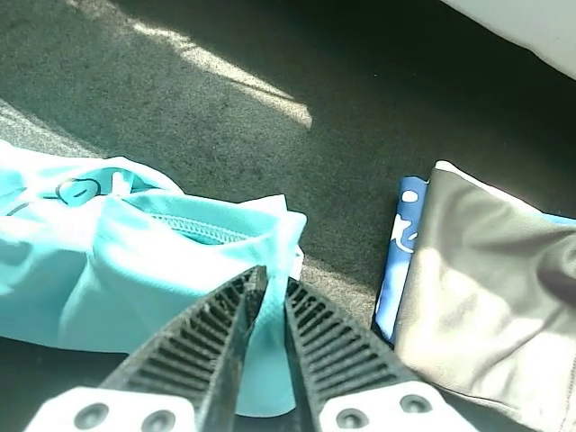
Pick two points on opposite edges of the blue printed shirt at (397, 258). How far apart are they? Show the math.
Actual size: about 1.7 cm
Edge pixels: (387, 256), (409, 261)
Apparent size = sqrt((409 - 387)^2 + (261 - 256)^2) = 23 px
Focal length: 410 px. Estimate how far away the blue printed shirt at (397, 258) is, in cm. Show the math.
Depth = focal length * actual size / apparent size = 410 * 1.7 / 23 = 30.3 cm
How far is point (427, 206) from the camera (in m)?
0.305
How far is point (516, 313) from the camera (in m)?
0.290
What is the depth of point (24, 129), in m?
0.323
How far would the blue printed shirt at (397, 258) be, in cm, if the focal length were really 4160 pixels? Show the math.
Depth = focal length * actual size / apparent size = 4160 * 1.7 / 23 = 307.5 cm
